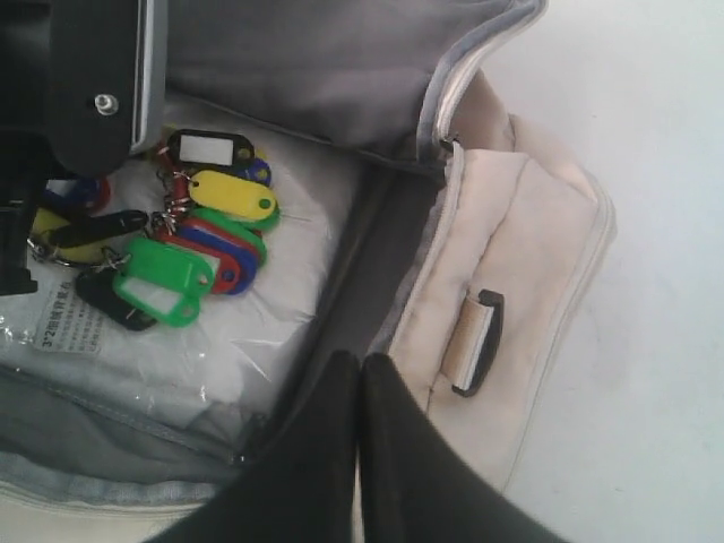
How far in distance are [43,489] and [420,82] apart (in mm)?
238

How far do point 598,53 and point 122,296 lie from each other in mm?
430

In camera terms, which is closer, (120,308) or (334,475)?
(334,475)

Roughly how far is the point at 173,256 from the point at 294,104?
99 millimetres

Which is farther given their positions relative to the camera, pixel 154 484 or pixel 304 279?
pixel 304 279

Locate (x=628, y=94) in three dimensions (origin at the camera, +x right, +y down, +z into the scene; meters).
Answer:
(0.226, -0.129, 0.475)

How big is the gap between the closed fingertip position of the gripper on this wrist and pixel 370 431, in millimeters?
29

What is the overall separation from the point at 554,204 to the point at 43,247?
0.783ft

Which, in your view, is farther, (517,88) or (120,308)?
(517,88)

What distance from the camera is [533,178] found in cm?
26.4

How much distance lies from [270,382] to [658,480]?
0.275 meters

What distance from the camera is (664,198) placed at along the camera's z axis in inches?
17.62

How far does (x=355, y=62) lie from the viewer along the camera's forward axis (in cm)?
29.4

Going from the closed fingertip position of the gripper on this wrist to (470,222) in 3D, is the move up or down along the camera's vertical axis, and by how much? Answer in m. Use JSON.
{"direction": "up", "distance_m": 0.043}

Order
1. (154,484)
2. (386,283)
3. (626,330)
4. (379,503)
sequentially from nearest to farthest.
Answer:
(379,503) → (154,484) → (386,283) → (626,330)

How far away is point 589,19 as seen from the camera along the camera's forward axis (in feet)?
1.624

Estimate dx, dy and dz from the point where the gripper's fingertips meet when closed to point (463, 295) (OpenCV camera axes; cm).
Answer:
(4.7, -1.0, 13.2)

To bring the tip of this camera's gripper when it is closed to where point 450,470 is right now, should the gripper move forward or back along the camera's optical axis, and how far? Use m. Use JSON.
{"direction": "back", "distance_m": 0.044}

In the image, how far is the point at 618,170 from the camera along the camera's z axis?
451 millimetres

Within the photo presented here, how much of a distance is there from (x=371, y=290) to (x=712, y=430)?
27.7 centimetres

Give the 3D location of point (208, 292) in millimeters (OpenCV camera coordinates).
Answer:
(-82, 25, 303)

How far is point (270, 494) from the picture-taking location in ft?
0.220

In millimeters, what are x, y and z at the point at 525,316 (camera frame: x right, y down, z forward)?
(78, 33, 266)

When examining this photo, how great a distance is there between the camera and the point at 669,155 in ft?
1.512

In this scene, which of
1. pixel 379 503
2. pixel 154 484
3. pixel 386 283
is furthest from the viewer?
pixel 386 283

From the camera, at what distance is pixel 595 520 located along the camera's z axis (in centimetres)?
36.6

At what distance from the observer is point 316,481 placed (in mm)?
71
